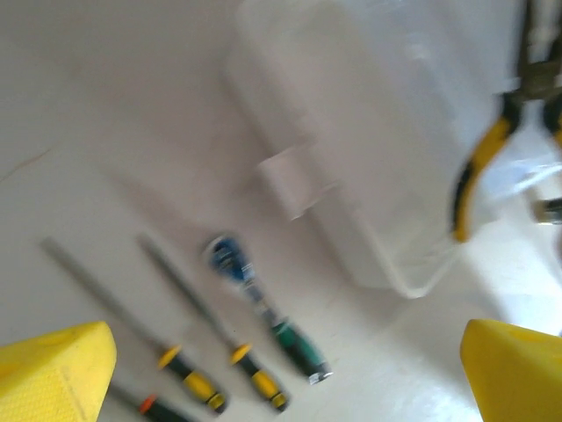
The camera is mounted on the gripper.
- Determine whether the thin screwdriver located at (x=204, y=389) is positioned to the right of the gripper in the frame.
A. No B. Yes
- A.
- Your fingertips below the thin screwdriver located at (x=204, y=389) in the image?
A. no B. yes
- A.
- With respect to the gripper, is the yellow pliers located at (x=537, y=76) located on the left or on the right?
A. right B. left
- A.
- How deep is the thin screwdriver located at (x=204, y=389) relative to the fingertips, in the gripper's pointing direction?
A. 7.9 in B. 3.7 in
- B.
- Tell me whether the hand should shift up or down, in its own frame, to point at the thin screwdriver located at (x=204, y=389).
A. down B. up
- A.
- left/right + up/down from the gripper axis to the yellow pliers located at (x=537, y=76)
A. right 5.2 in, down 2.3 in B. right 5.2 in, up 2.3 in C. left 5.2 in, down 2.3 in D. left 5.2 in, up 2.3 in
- B.
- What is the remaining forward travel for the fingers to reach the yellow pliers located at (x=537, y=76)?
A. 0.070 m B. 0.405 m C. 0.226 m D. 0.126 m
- D.
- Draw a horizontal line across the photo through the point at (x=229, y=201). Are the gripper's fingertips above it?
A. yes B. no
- B.
